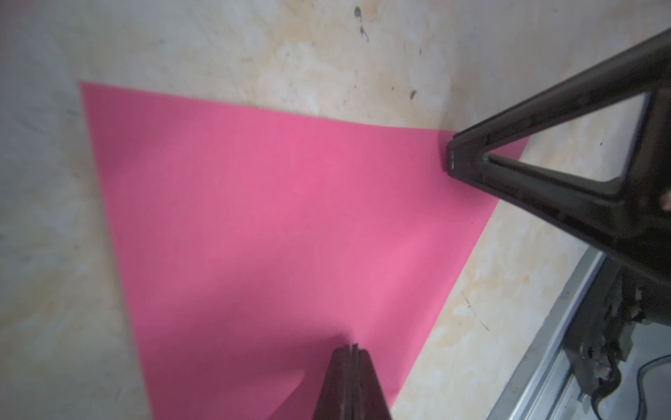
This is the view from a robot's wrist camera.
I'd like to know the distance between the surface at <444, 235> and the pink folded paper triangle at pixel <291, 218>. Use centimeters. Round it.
Approx. 7 centimeters.

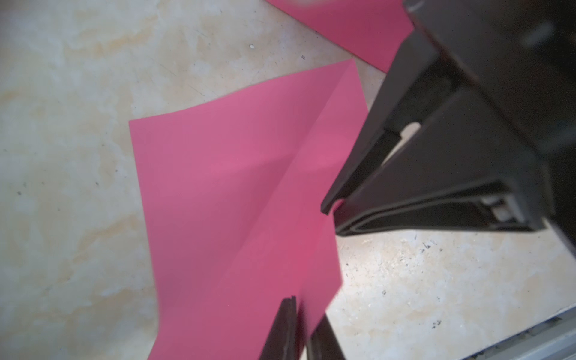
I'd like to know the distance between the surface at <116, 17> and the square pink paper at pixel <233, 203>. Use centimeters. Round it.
Approx. 17 centimeters.

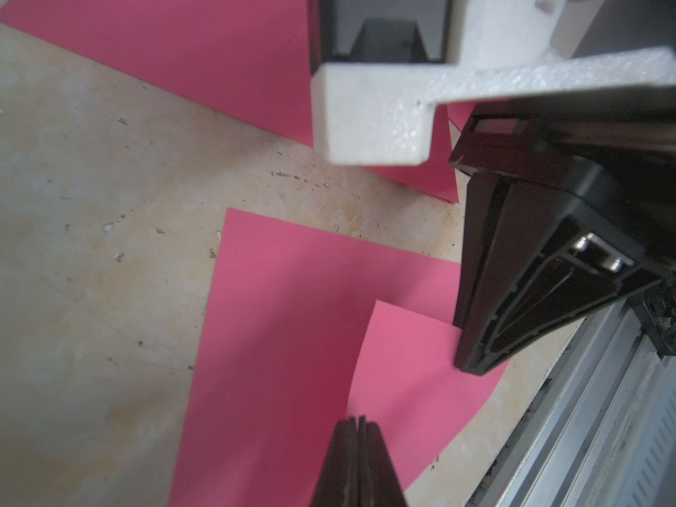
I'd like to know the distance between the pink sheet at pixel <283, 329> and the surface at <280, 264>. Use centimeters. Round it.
Approx. 3 centimeters.

